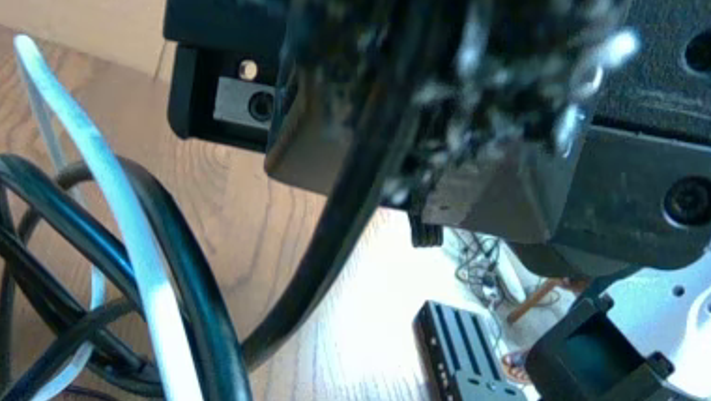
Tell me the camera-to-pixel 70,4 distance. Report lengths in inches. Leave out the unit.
29.6
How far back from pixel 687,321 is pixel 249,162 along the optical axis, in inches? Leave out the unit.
15.2
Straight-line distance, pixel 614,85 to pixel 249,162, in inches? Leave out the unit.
25.3
